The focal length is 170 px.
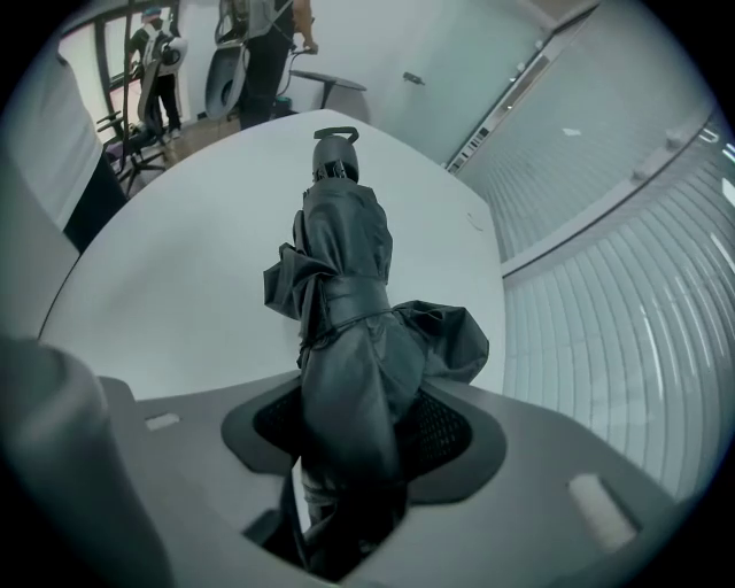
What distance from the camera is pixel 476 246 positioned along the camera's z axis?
1.030ft

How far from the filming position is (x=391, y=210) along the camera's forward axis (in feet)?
0.826

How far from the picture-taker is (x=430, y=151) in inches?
61.65

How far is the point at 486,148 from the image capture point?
72.1 cm

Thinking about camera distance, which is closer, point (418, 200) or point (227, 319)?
point (227, 319)

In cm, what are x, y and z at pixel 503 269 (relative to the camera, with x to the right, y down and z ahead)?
(29.1, -4.8, 31.4)

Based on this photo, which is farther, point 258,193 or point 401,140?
point 401,140

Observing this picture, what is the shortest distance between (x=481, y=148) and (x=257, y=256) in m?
1.342

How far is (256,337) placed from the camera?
0.128 m

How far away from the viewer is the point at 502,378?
0.218m

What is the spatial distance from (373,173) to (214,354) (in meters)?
0.340

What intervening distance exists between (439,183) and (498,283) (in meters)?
0.270

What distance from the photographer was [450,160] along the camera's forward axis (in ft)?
5.106

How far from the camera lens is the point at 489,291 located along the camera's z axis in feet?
0.914

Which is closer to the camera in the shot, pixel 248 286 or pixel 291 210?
pixel 248 286

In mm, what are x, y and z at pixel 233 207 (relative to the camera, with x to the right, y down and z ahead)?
(-152, -97, 158)

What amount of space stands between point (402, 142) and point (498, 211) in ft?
1.181

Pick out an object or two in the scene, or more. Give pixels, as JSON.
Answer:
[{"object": "folded umbrella", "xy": [343, 287]}, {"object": "white table", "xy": [172, 287]}]
